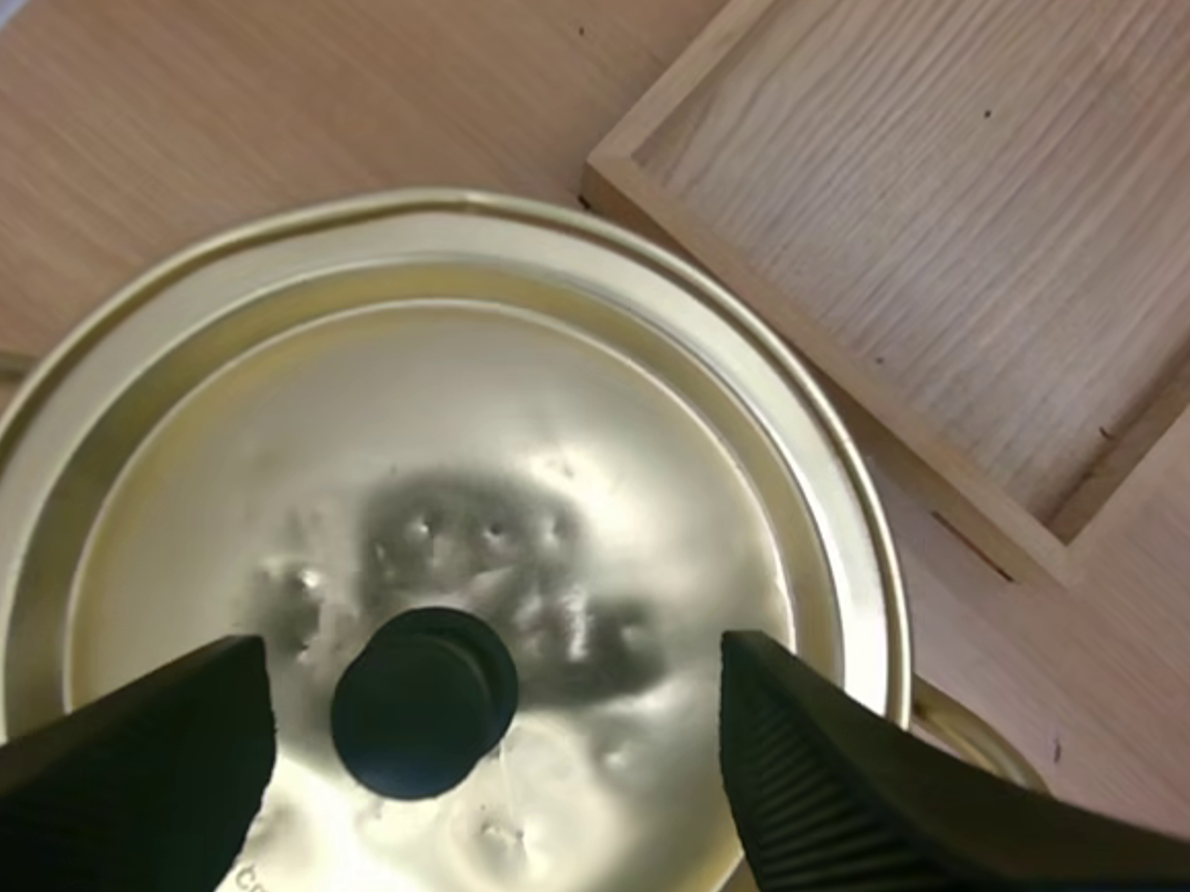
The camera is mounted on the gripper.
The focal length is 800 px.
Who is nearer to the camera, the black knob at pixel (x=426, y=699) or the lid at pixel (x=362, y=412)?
The black knob.

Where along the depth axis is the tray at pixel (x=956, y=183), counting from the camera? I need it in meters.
0.214 m.

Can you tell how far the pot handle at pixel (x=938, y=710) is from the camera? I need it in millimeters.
146 mm.

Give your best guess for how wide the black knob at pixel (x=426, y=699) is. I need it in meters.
0.032 m.

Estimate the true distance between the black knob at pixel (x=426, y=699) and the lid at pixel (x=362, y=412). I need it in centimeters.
5.5 cm.

